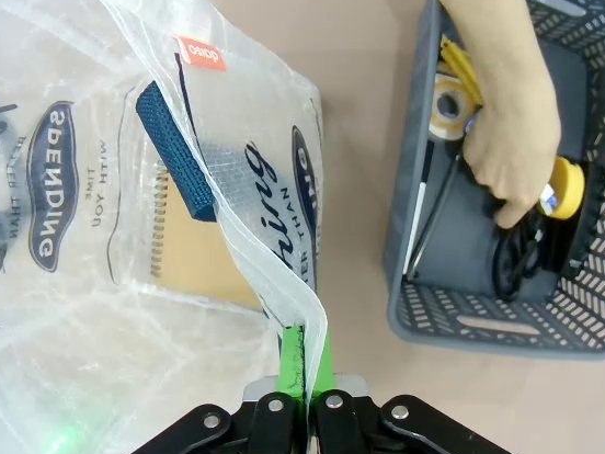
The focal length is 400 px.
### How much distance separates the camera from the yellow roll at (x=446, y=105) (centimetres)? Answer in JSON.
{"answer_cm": 34.0}

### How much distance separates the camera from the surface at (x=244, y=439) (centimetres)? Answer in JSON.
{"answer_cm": 8.8}

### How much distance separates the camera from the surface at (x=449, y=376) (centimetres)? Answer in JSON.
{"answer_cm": 39.3}

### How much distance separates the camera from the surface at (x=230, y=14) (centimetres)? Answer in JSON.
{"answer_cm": 38.4}

